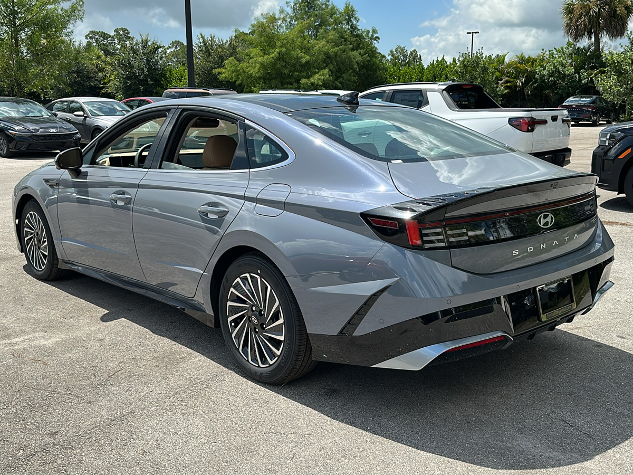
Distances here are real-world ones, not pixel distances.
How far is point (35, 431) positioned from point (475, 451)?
6.85ft

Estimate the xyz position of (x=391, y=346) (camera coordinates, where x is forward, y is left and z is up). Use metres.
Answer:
(3.16, -0.35, -0.51)

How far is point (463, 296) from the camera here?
3.06m

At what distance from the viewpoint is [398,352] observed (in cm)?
315

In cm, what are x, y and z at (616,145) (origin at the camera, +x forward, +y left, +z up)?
(885, -398, 121)

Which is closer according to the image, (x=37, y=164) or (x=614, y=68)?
(x=37, y=164)

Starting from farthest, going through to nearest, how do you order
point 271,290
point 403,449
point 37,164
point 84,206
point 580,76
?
point 580,76 > point 37,164 > point 84,206 > point 271,290 > point 403,449

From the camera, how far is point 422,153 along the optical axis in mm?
3730

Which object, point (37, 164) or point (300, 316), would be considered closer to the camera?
point (300, 316)

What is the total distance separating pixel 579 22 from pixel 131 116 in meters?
50.6

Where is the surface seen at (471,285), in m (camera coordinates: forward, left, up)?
(3.09, -0.71, -0.22)

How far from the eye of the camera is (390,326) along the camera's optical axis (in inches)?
123

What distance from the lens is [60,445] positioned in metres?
3.16

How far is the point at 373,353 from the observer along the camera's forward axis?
3223mm

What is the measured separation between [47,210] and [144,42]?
45.8m

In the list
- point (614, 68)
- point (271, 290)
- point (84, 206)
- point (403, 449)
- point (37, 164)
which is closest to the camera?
point (403, 449)

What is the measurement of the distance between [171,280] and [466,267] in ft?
6.64

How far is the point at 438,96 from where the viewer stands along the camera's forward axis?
11.4 metres

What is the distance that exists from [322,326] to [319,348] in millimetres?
134

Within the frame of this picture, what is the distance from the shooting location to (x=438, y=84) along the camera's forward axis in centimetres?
1147

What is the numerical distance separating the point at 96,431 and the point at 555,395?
7.67 ft

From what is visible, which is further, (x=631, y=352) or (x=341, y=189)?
(x=631, y=352)

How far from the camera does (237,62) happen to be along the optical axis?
51.4m
